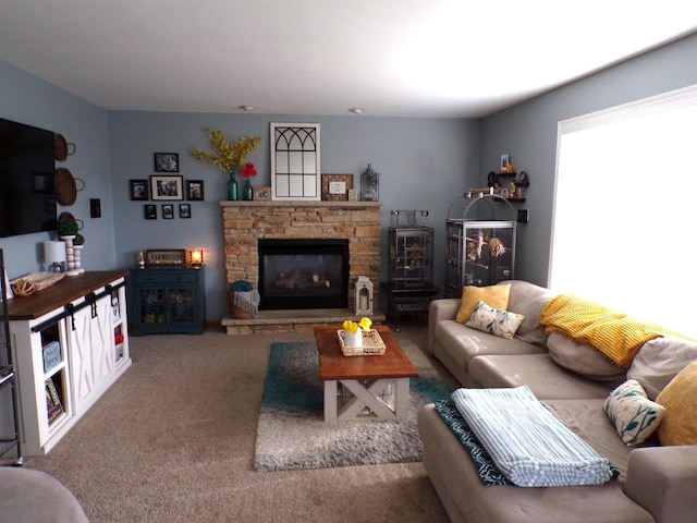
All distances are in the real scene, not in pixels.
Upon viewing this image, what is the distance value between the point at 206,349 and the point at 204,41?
2983 mm

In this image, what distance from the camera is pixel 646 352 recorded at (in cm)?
261

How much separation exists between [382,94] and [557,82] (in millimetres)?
1452

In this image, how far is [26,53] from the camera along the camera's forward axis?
122 inches

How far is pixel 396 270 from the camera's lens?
5305mm

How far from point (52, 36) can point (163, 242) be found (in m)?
2.91

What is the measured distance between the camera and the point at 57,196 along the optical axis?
3975mm

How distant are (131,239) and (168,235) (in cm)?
41

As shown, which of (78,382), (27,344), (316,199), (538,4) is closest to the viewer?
(538,4)

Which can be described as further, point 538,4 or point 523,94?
point 523,94

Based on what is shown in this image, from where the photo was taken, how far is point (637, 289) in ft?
10.7

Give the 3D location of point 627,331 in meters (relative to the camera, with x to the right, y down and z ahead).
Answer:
(1.65, 0.42, 2.79)

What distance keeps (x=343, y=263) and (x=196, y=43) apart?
323 cm

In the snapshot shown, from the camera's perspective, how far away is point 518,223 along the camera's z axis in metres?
4.71

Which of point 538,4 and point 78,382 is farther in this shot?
point 78,382

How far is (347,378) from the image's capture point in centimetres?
302

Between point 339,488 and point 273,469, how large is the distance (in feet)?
1.33

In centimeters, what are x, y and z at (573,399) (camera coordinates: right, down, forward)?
(130, 79, 272)

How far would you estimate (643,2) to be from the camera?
2.24 m

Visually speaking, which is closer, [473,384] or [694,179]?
[694,179]

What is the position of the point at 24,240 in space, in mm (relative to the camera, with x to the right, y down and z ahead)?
(-2430, -159, 3535)

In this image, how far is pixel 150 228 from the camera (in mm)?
5383

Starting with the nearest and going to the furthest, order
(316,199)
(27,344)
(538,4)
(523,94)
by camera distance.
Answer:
(538,4) → (27,344) → (523,94) → (316,199)
